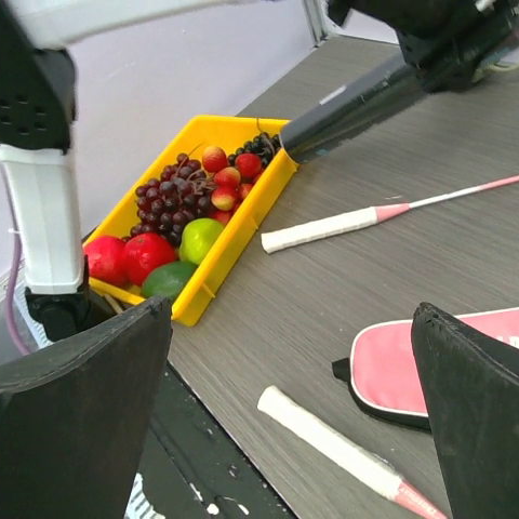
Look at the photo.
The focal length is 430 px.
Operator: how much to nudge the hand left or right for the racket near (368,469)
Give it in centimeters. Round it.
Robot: 7 centimeters to the right
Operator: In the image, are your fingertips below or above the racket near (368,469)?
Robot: above
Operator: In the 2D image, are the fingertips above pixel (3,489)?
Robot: yes
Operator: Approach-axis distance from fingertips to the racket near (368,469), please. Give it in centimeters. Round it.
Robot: 2 centimeters
